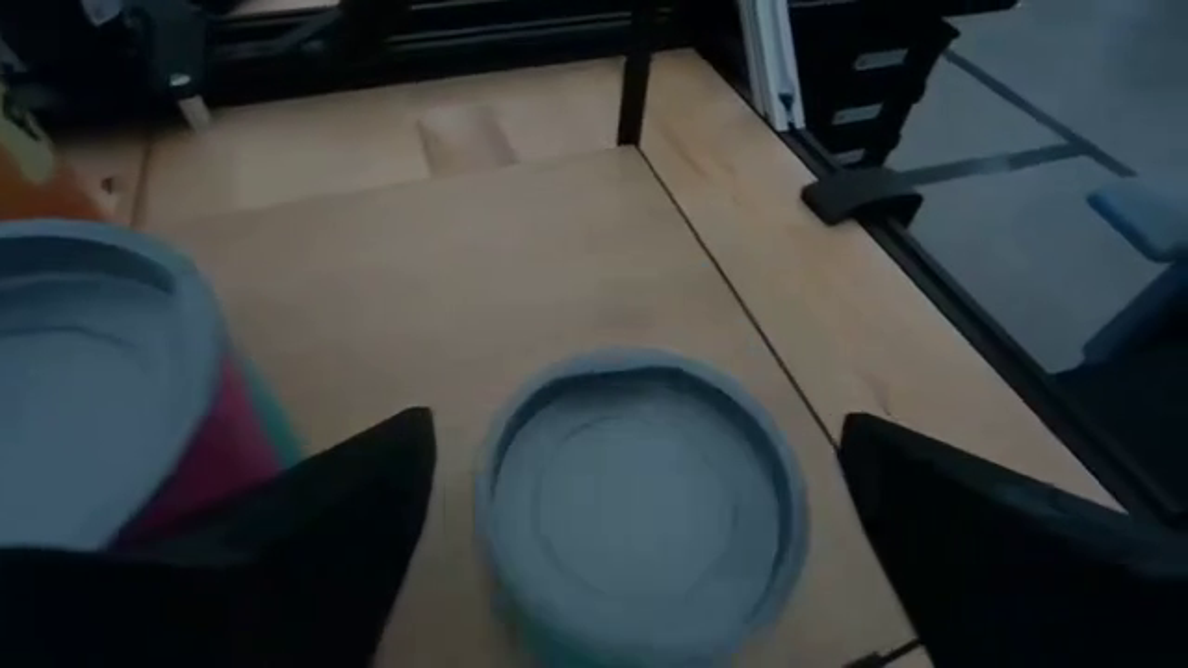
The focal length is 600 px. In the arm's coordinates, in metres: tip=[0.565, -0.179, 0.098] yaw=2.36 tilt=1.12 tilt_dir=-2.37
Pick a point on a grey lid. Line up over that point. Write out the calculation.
Grey lid: at (108, 314)
Spot straight below the gripper: (635, 556)
Offset right in the picture ~ -0.078 m
Offset up in the picture ~ -0.004 m
Picture right, in the arm's axes = (cos(yaw), sin(yaw)) = (cos(2.36), sin(2.36)) = (-0.710, 0.704)
Picture up, in the arm's axes = (-sin(yaw), cos(yaw)) = (-0.704, -0.710)
Move = offset right * picture right + offset up * picture up = -0.078 * (-0.710, 0.704) + (-0.004) * (-0.704, -0.710) = (0.058, -0.052) m
Target = tip + move = (0.565, -0.179) + (0.058, -0.052) = (0.623, -0.231) m
Length of the move = sqrt(0.058**2 + (-0.052)**2) = 0.078 m
Lined up to begin with (within 0.02 m)? 0.078 >= 0.02, so no
